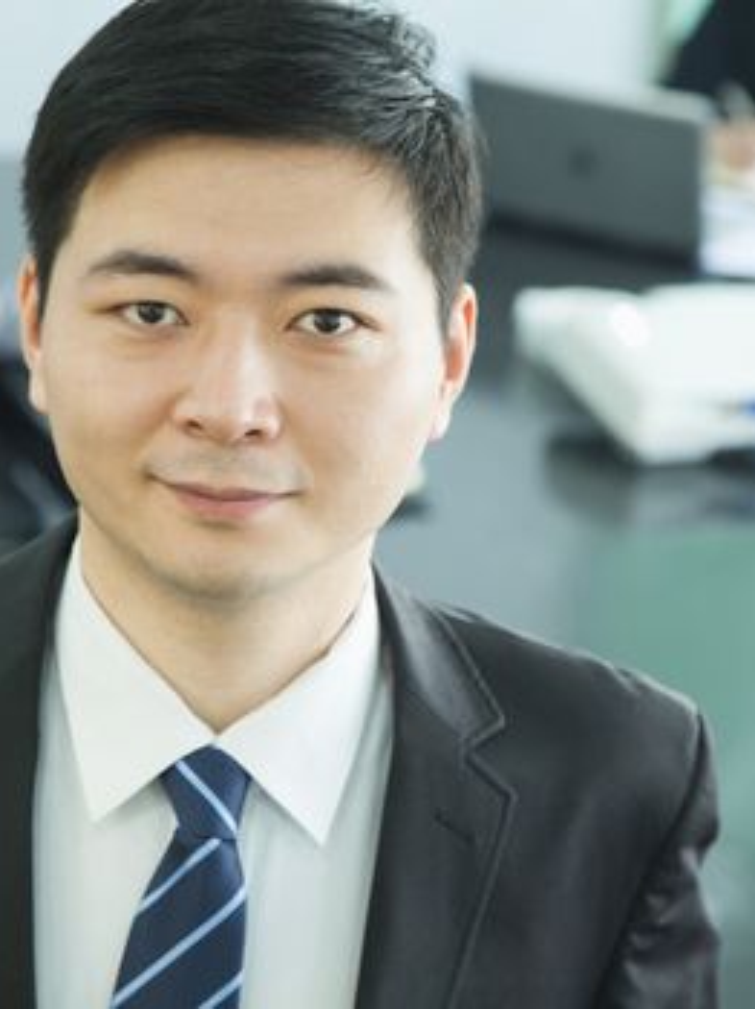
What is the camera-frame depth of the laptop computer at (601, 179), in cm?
286.7
